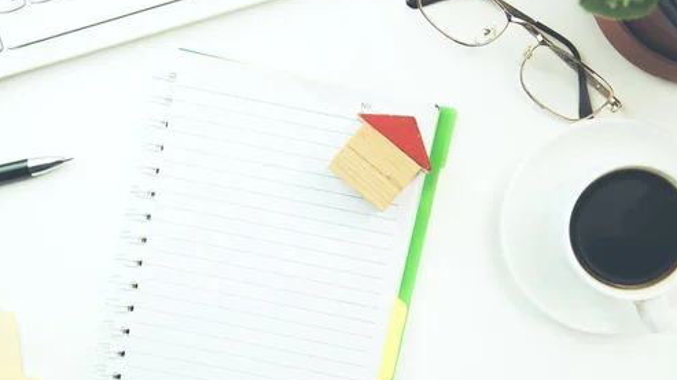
[INFO] the wooden house model width across: 1.5 inches
[INFO] the white coffee cup observed depth: 20.7 inches
[INFO] the eyeglasses @ (492,19) → the white coffee cup @ (658,288) length: 6.8 inches
